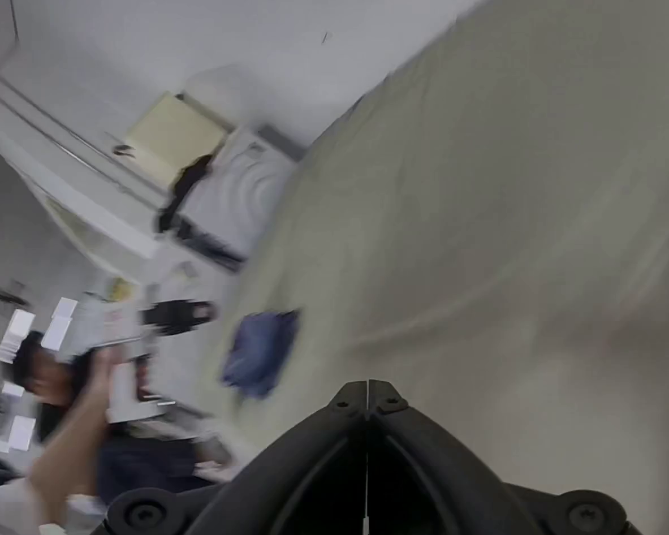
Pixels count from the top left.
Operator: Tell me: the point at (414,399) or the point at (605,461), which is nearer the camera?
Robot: the point at (605,461)
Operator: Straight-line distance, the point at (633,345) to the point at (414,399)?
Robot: 0.184 m
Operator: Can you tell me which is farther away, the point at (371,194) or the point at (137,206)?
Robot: the point at (137,206)
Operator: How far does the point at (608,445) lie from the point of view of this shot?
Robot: 0.123 m
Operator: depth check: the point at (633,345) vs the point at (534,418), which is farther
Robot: the point at (534,418)
